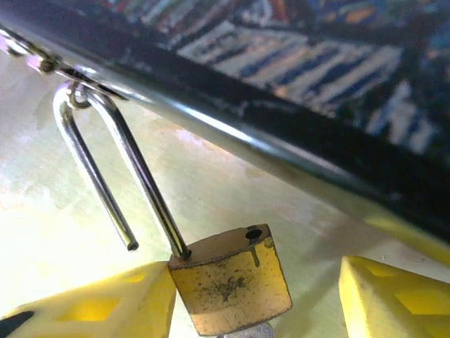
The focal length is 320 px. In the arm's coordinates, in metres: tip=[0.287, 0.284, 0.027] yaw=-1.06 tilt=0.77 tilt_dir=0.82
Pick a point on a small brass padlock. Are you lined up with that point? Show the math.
Small brass padlock: at (231, 285)
Where the gripper would land, going straight down: (257, 274)
Error right in the image: about -0.005 m
Error up in the image: about -0.002 m
Image right, in the arm's axes = (cos(yaw), sin(yaw)) = (cos(-1.06), sin(-1.06)) = (0.489, -0.872)
Image up, in the arm's axes = (-sin(yaw), cos(yaw)) = (0.872, 0.489)
Move = error right * image right + error up * image up = -0.005 * (0.489, -0.872) + (-0.002) * (0.872, 0.489) = (-0.004, 0.003) m
Goal = tip + move = (0.287, 0.284) + (-0.004, 0.003) = (0.283, 0.287) m
Length of the move = sqrt((-0.004)^2 + 0.003^2) = 0.005 m
Lined up (within 0.02 m)? 0.005 < 0.02, so yes
